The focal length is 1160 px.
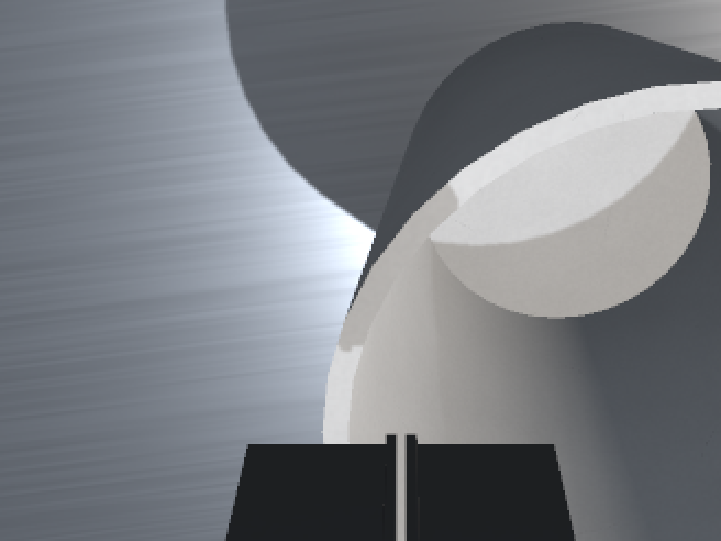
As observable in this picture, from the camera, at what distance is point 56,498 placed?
0.808 ft

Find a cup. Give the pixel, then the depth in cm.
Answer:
[695, 328], 20.6 cm

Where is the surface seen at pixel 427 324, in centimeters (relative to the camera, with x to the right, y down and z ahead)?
(1.1, 0.9, 19.7)

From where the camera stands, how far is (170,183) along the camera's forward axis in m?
0.217

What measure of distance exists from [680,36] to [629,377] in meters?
0.062

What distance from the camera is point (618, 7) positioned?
20.3cm

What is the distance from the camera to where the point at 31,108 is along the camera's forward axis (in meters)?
0.211

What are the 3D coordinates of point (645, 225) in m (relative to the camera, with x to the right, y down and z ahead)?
(0.054, -0.009, 0.217)

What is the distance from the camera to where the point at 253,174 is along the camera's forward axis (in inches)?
8.53

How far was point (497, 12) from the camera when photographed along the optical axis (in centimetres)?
20.4

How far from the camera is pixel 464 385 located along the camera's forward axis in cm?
19.6

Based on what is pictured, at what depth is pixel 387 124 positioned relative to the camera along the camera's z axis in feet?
0.697
